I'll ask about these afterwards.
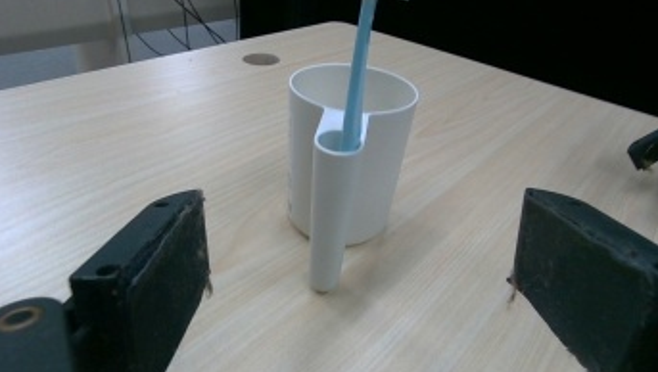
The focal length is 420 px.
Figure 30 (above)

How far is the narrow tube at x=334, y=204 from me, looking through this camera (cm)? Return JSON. {"value_cm": 19.3}
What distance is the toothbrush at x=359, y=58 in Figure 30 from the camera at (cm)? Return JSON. {"value_cm": 16.0}
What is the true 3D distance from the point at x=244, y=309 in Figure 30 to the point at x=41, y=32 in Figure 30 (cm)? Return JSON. {"value_cm": 146.0}
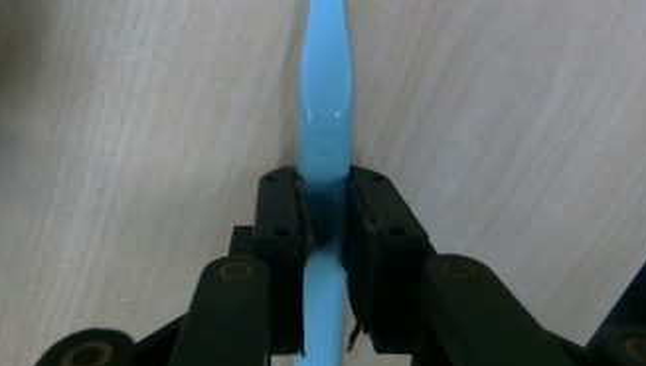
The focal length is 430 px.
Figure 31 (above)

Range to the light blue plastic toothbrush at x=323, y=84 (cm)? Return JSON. {"value_cm": 8.6}
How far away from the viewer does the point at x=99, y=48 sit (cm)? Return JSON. {"value_cm": 9.2}
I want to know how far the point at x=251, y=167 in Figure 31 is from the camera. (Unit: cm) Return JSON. {"value_cm": 10.5}
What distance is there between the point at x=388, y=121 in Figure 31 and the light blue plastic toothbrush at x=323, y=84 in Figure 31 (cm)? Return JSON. {"value_cm": 2.5}
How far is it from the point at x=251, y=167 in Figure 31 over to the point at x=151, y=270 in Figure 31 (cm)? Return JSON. {"value_cm": 4.0}
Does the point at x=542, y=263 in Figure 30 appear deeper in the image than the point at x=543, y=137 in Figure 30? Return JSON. {"value": false}
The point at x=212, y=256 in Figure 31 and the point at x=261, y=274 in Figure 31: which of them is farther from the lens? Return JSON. {"value": "point at x=212, y=256 in Figure 31"}
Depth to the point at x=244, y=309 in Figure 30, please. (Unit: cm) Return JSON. {"value_cm": 22.5}
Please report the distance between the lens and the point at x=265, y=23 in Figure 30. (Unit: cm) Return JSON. {"value_cm": 144.7}
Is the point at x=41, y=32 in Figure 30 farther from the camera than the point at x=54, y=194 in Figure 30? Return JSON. {"value": true}
